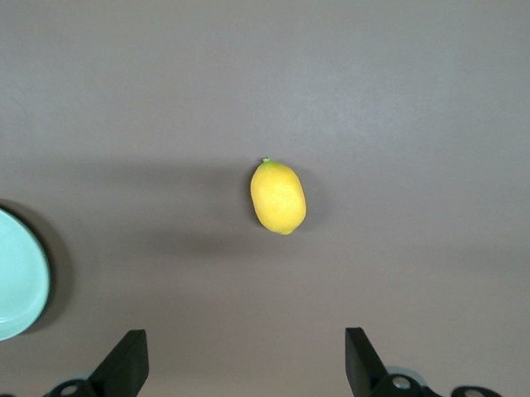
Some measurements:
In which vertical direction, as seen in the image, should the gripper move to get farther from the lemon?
down
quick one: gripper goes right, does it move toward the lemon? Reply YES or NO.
YES
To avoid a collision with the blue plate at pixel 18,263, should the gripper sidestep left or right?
right
